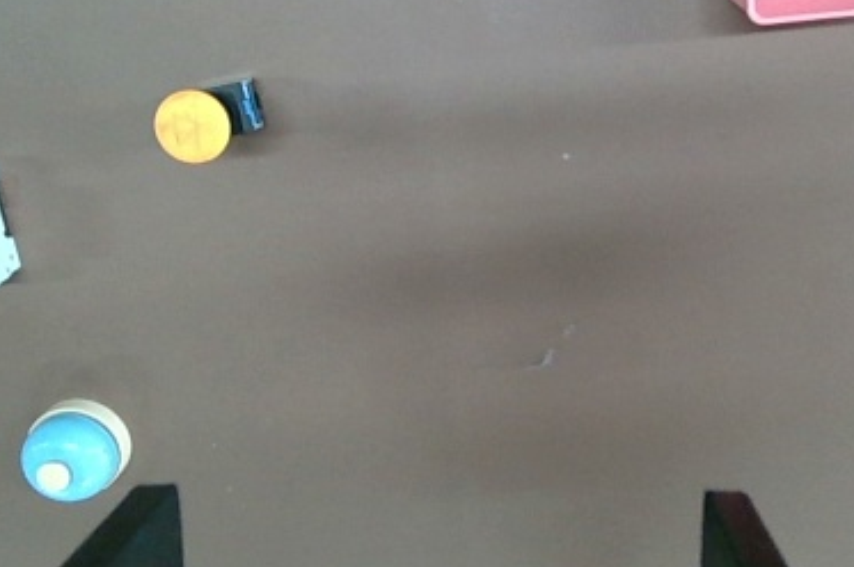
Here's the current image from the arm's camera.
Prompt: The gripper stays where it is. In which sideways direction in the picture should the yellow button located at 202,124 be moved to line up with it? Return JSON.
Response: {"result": "right"}

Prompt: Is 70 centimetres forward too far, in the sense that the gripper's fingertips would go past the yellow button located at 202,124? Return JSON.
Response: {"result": true}

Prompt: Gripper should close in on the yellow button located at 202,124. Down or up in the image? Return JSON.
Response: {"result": "up"}

